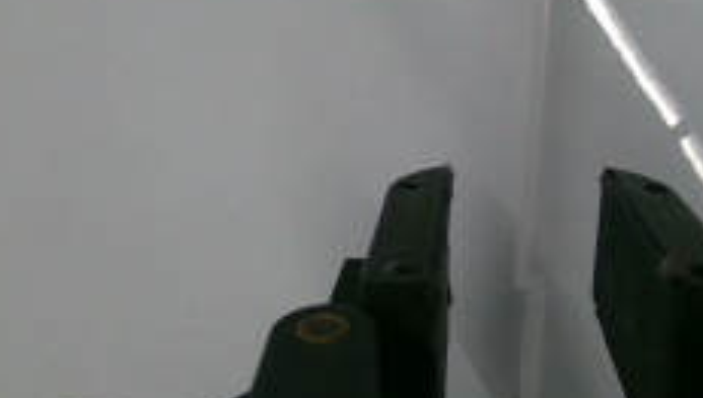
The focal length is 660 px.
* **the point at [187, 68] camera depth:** 144 mm.
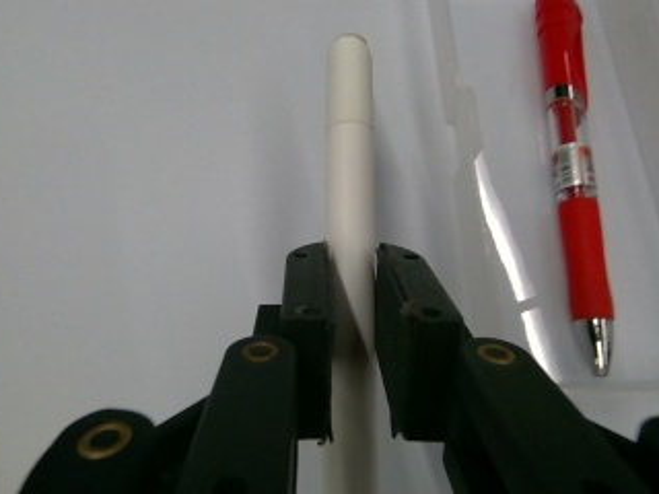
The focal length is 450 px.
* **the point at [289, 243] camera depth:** 150 mm.
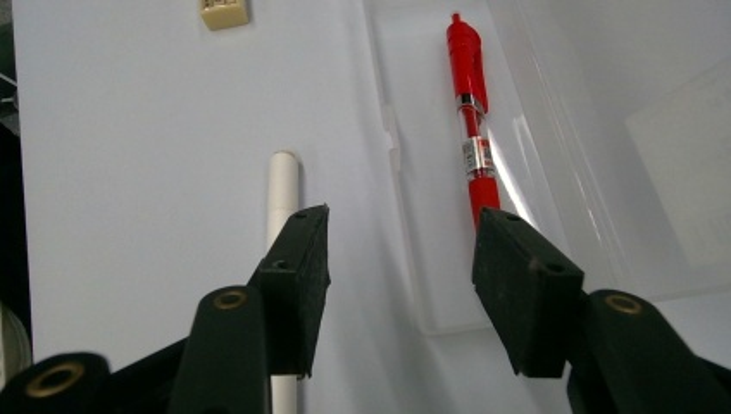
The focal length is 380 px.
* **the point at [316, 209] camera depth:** 103 mm.
